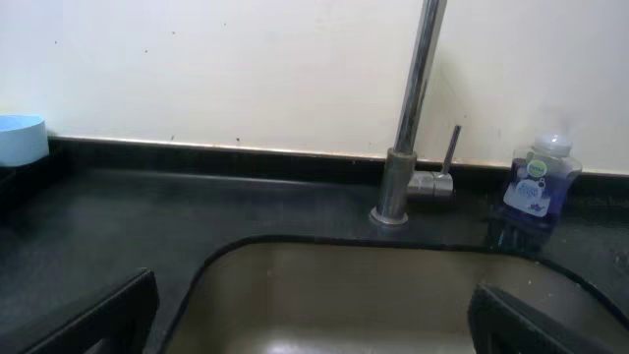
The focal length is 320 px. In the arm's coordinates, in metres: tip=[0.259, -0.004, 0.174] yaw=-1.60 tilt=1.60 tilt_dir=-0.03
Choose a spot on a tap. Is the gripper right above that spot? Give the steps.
Tap: at (413, 108)
Spot straight below the gripper: below the image
Offset right in the image ~ 0.109 m
Offset up in the image ~ 0.291 m
Image right, in the arm's axes = (cos(yaw), sin(yaw)) = (cos(-1.60), sin(-1.60)) = (-0.029, -1.000)
Image up, in the arm's axes = (-sin(yaw), cos(yaw)) = (1.000, -0.029)
Move = offset right * image right + offset up * image up = 0.109 * (-0.029, -1.000) + 0.291 * (1.000, -0.029) = (0.288, -0.117) m
Goal = tip + move = (0.259, -0.004) + (0.288, -0.117) = (0.547, -0.121) m
Distance to move = sqrt(0.288**2 + (-0.117)**2) = 0.311 m
Lined up (within 0.02 m)? 0.311 >= 0.02, so no
